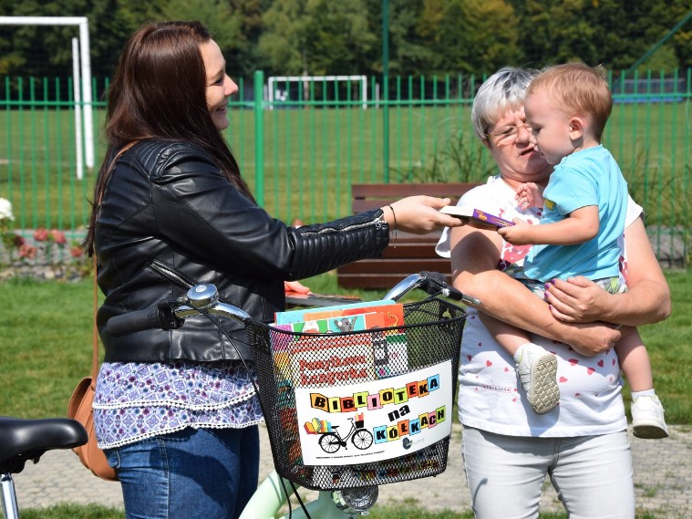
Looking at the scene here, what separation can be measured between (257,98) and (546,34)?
11628mm

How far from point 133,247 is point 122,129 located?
1.09 ft

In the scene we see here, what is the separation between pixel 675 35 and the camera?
1564 centimetres

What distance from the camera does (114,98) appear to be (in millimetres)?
2658

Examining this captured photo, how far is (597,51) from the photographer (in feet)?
65.9

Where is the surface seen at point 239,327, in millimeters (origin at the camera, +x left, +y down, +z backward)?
(263, 168, -2439)

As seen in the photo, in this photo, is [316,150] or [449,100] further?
[316,150]

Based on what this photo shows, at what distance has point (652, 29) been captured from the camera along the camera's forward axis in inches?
724

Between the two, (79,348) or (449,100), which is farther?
(449,100)

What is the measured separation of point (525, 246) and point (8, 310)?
7573mm

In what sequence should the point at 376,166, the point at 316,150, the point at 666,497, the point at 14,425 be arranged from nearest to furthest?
the point at 14,425 < the point at 666,497 < the point at 376,166 < the point at 316,150

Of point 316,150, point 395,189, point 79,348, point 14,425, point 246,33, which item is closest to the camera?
point 14,425

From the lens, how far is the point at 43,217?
1578 centimetres

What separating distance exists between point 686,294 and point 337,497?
310 inches

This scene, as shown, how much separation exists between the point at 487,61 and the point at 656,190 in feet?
44.8

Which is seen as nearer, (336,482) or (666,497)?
(336,482)

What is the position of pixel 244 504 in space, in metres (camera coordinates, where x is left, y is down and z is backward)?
(0.29, 0.71, -2.87)

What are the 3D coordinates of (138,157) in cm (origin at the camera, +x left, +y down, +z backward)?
(52, -25, -246)

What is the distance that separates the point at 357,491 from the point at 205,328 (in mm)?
555

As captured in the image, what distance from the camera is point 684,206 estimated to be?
36.6ft

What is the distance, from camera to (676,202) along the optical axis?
11.4 meters

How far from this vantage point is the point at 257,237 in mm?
2392

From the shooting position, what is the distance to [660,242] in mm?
11408
